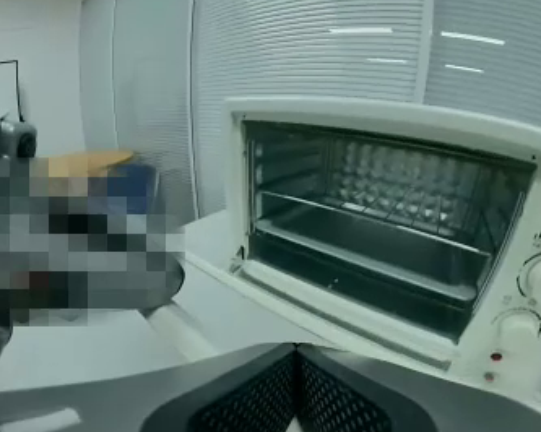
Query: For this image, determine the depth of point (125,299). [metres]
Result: Approximately 0.116 m
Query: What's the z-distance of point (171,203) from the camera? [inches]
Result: Approximately 63.2 in
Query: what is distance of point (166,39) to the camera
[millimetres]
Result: Approximately 1175 mm
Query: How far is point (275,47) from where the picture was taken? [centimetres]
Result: Approximately 84.0 cm
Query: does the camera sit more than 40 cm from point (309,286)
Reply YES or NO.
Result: NO
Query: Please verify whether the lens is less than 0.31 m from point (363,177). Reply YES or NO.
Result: NO
